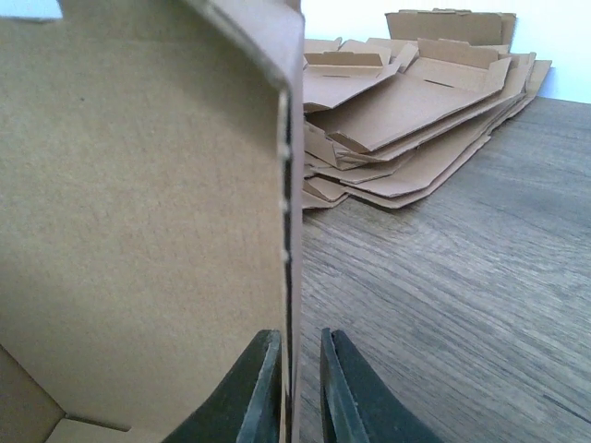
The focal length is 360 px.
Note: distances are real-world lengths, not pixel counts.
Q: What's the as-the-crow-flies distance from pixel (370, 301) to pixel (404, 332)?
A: Around 3.2 cm, point to point.
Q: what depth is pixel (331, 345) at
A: About 8.3 cm from the camera.
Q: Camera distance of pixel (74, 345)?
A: I'd say 13.1 cm.
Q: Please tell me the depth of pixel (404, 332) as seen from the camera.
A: About 22.8 cm.
